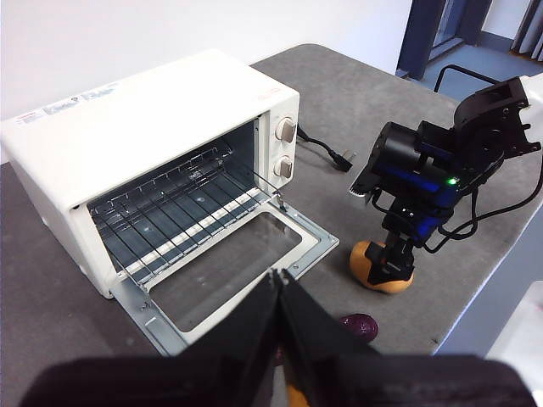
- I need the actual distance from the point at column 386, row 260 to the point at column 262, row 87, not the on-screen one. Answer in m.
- They're about 0.306 meters apart.
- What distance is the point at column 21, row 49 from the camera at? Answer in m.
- About 0.666 meters.
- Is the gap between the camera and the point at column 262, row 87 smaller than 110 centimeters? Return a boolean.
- true
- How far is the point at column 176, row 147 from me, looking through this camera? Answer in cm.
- I'd estimate 46.7 centimeters.
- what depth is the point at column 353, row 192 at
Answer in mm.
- I'd say 488 millimeters.
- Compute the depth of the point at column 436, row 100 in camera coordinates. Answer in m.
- It's 0.972 meters away.
